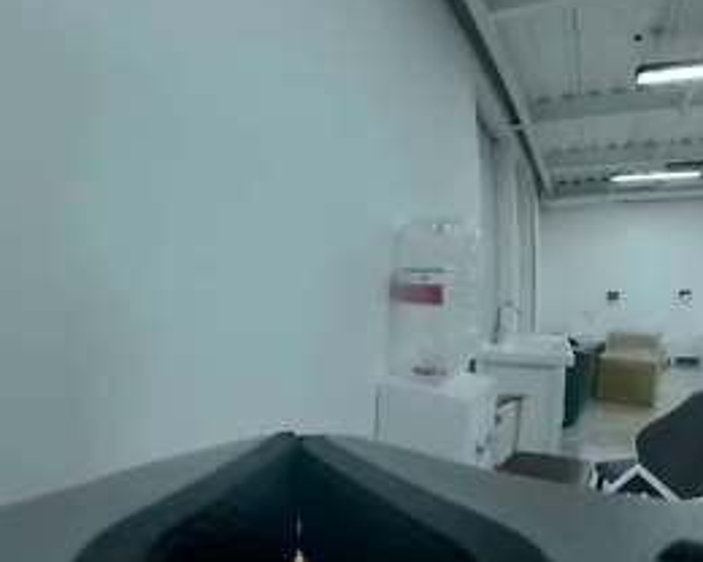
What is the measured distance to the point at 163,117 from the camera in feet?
1.785

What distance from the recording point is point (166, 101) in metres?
0.545

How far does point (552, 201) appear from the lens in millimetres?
5468

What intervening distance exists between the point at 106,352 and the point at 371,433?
0.848 metres

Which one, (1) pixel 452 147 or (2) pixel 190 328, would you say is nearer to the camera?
(2) pixel 190 328

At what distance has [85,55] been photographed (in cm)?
42.1

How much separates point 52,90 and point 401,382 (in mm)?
1057

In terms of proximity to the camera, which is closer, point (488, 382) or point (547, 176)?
point (488, 382)

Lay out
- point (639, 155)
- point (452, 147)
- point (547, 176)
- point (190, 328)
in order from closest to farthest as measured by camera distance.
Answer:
1. point (190, 328)
2. point (452, 147)
3. point (639, 155)
4. point (547, 176)

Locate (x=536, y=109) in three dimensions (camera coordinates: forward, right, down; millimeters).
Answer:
(3557, 1785, -1570)

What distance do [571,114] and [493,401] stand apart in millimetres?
3268

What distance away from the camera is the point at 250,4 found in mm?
690

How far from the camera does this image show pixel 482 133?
333.5 centimetres

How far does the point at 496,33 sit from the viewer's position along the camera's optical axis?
2.189m

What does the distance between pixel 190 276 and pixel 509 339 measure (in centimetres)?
233.0

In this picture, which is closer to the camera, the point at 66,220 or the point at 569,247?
the point at 66,220

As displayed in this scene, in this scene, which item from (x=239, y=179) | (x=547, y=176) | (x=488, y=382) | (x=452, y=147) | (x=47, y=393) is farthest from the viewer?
(x=547, y=176)

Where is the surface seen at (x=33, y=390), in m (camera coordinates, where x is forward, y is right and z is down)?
(0.396, -0.373, 0.142)

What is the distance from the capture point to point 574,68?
2.863 m

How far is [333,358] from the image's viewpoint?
38.66 inches

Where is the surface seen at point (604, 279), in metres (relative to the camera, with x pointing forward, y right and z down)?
(5.220, 3.414, 0.035)

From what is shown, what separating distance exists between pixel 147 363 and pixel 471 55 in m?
2.666

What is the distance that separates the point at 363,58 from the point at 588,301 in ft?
17.611
